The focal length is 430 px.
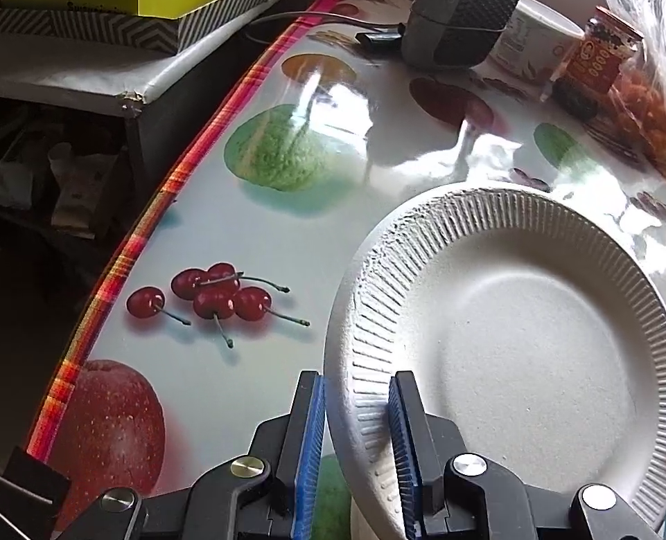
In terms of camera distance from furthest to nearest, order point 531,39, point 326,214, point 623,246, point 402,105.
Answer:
1. point 531,39
2. point 402,105
3. point 326,214
4. point 623,246

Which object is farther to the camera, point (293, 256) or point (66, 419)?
point (293, 256)

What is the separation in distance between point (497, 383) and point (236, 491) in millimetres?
105

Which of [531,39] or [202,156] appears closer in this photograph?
[202,156]

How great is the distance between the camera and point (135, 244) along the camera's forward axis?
20.8 cm

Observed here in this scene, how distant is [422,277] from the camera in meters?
0.153

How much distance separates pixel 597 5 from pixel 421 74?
1.477 feet

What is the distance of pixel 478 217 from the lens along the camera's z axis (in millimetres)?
168

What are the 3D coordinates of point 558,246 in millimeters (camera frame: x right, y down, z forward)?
(102, -11, 174)

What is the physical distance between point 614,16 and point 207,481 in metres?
0.521

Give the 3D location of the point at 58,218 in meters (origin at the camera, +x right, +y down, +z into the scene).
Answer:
(-0.370, -0.070, 0.485)

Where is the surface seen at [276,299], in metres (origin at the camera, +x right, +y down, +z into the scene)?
(-0.027, 0.014, 0.204)

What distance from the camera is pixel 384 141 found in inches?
11.64

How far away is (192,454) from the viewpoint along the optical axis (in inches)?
6.08

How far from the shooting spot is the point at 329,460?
0.539 feet

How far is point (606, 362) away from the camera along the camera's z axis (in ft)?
0.514

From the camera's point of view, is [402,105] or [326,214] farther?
[402,105]

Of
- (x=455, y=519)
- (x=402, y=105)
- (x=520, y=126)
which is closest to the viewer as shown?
(x=455, y=519)

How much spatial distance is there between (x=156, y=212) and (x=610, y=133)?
503 millimetres

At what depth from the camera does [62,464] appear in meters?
0.138

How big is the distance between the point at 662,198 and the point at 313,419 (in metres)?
0.469

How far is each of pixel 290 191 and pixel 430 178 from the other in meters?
0.098

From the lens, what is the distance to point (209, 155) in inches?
10.04
